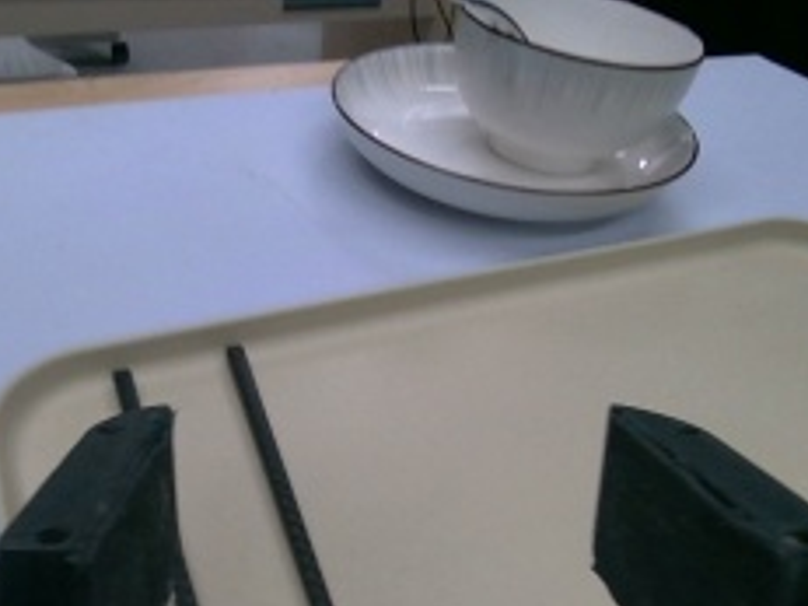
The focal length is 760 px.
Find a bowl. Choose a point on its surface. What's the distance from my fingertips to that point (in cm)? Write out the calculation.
Where the fingertips would meet: at (373, 467), depth: about 11.4 cm
Bowl: at (578, 64), depth: about 31.2 cm
Forward = object depth - fingertip depth = 31.2 - 11.4 = 19.8 cm
Right of the fingertips: about 10.2 cm
Down from the fingertips: about -15.3 cm
Distance = sqrt(forward^2 + right^2 + down^2) = sqrt(19.8^2 + 10.2^2 + (-15.3)^2) = 27.0 cm
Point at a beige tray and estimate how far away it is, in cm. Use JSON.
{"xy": [757, 327], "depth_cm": 30.2}
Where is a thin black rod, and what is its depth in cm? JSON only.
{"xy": [295, 527], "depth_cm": 21.0}
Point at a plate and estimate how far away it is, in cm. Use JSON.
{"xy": [397, 99], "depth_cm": 41.7}
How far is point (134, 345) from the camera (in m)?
0.25
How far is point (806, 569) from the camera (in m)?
0.07
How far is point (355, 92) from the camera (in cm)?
39.7
